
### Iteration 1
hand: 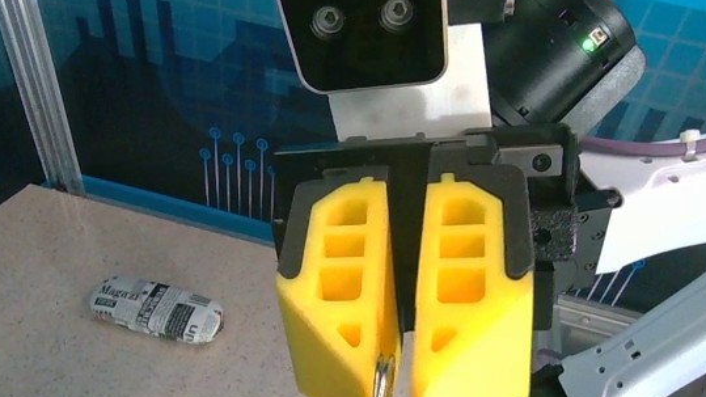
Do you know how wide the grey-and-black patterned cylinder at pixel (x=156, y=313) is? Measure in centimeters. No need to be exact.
6 cm

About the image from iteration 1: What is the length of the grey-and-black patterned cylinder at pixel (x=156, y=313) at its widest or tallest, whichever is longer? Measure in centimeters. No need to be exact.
16 cm


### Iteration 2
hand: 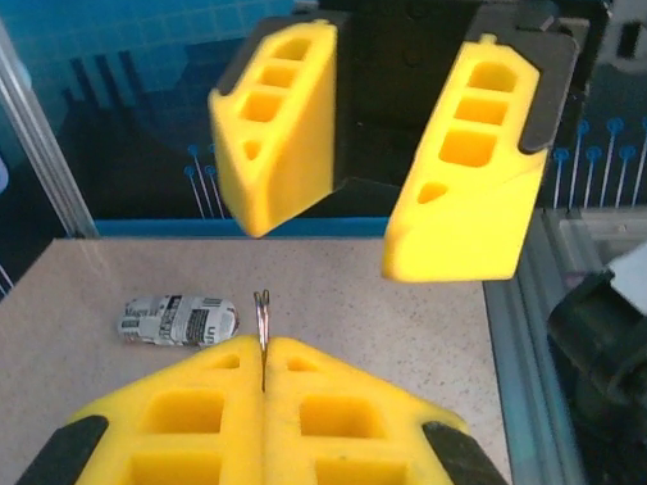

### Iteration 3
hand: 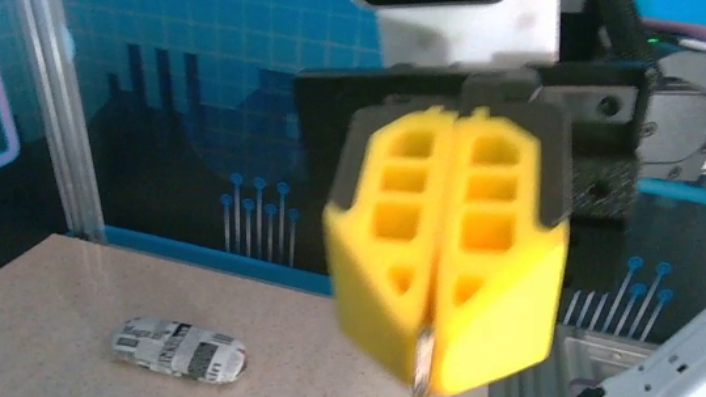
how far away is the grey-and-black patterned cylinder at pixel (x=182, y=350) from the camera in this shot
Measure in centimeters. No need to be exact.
58 cm

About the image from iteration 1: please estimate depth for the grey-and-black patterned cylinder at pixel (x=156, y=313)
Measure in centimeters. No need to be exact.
59 cm

